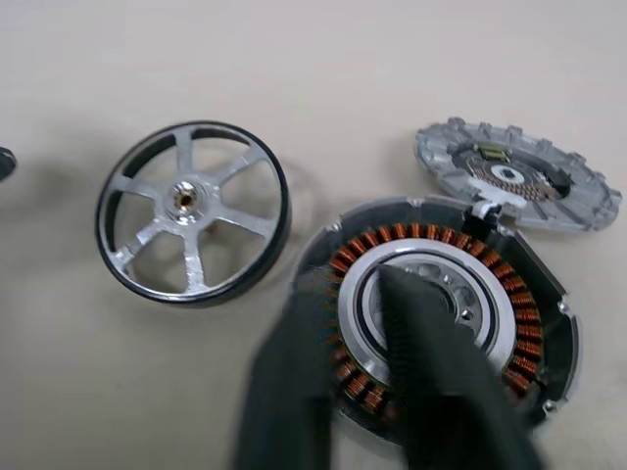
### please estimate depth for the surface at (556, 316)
around 12.7 centimetres

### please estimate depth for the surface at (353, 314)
around 13.0 centimetres

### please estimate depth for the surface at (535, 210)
around 15.2 centimetres

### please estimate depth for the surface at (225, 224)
around 17.9 centimetres

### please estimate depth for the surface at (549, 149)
around 19.4 centimetres

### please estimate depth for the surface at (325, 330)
around 7.0 centimetres

